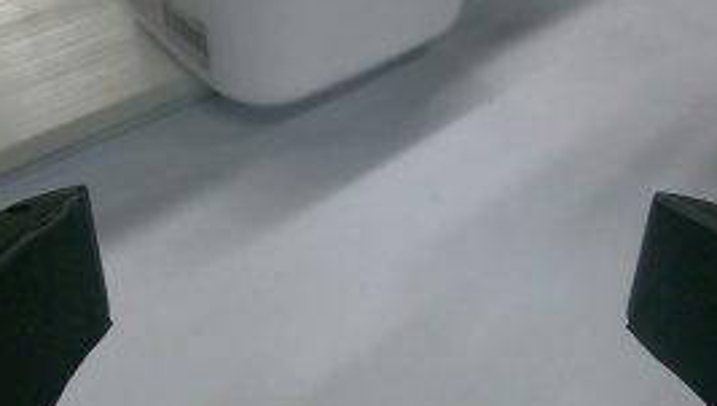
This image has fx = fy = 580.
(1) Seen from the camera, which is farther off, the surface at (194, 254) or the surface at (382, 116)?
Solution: the surface at (382, 116)
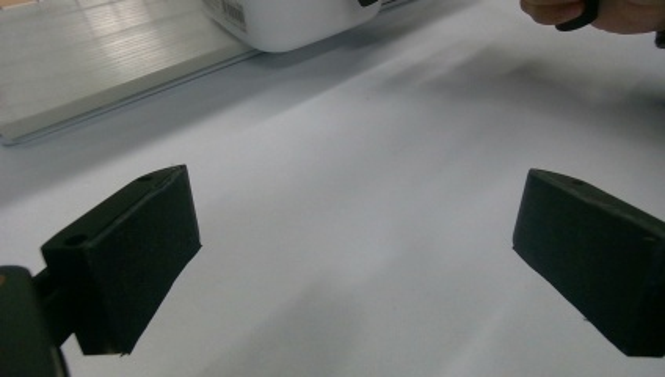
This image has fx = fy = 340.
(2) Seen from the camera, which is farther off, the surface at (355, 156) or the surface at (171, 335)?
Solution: the surface at (355, 156)
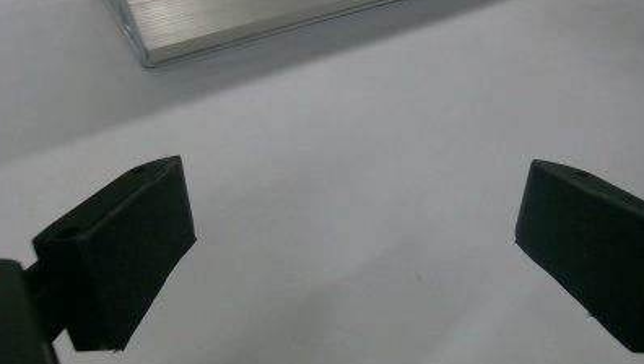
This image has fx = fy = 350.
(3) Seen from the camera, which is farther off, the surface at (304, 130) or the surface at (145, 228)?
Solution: the surface at (304, 130)
